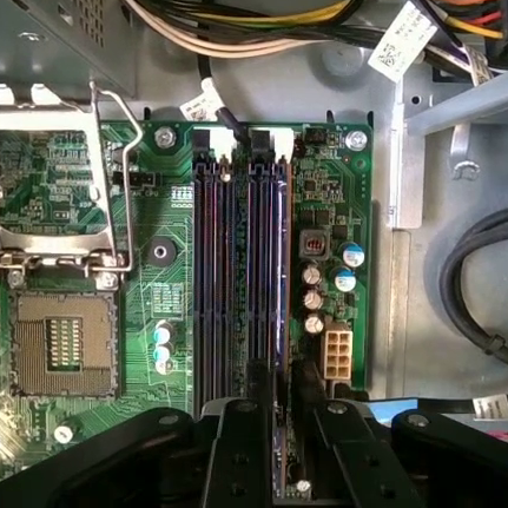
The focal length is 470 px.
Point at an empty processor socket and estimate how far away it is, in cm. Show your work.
Pixel: (60, 343)
Edges: (13, 344), (116, 344)
Size in pixels = 116 - 13 = 103 px
True size: about 4.0 cm
Depth = focal length * true size / size in pixels = 470 * 4.0 / 103 = 18.3 cm
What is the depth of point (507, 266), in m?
0.20
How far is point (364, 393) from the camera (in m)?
0.18
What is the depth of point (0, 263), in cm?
17.5
